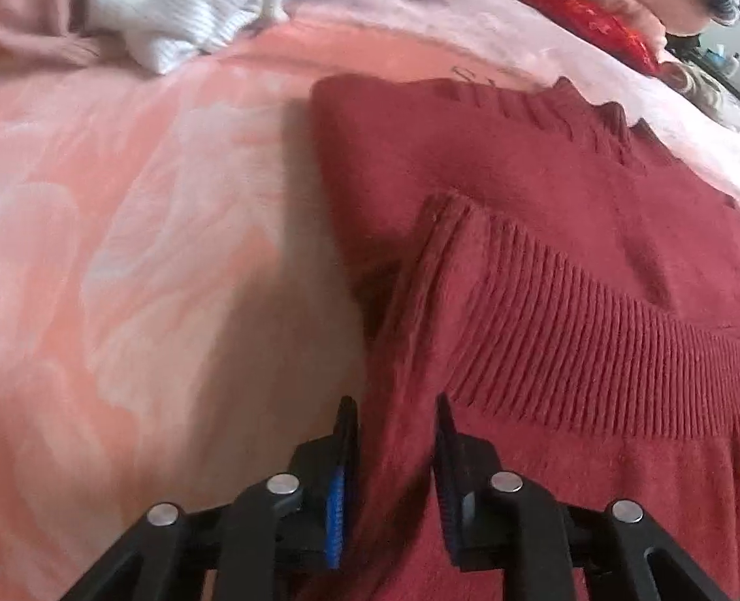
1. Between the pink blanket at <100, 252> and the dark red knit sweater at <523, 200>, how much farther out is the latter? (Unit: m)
0.032
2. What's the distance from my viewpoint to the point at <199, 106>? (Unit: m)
0.231
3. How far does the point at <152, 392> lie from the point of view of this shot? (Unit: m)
0.139
